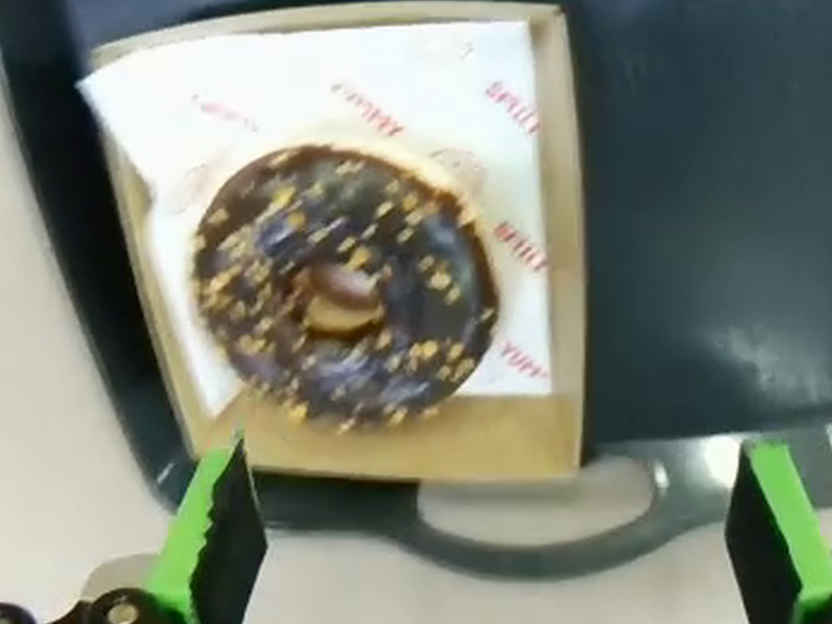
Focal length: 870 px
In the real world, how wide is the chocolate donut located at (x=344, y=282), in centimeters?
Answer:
About 8.8 centimeters
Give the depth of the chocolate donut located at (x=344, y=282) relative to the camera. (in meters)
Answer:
About 0.243 meters
